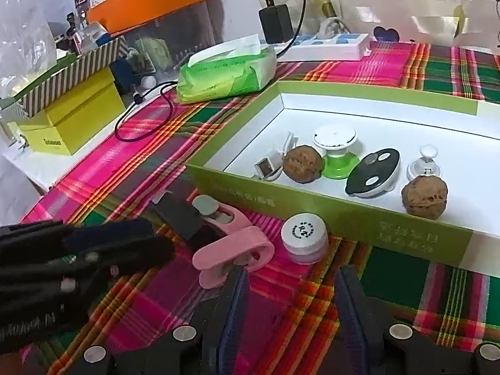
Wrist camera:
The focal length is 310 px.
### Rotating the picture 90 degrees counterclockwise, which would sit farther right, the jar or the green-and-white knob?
The jar.

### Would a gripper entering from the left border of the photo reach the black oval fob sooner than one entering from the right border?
No.

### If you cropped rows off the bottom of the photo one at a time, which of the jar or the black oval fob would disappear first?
The jar.

